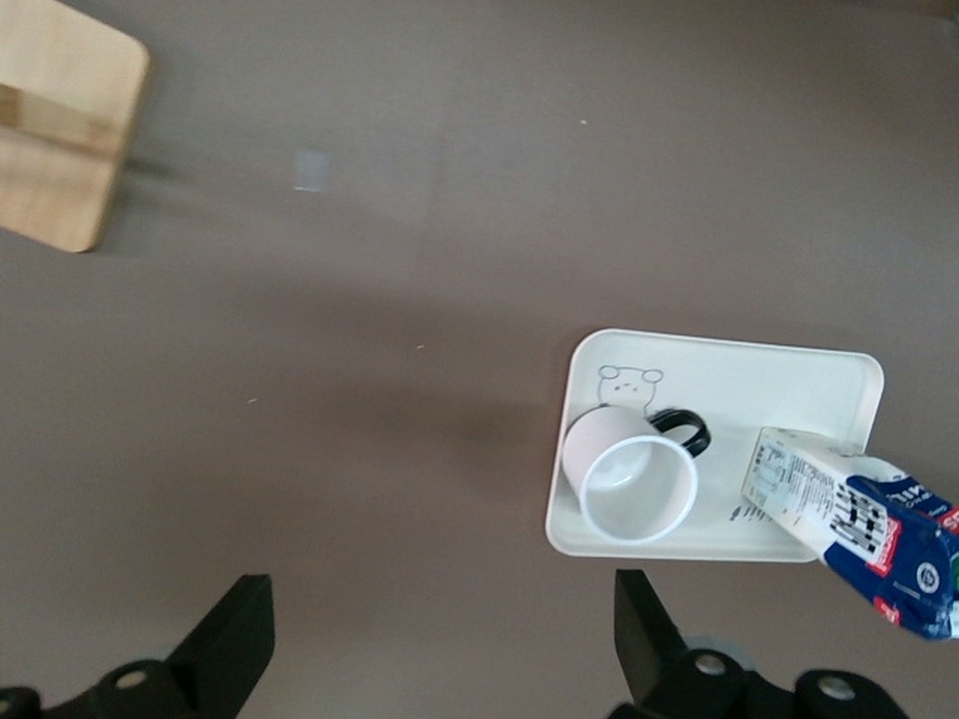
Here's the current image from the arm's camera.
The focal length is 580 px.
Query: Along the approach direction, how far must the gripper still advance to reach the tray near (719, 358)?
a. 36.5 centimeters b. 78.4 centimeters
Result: a
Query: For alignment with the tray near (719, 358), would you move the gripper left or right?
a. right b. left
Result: a
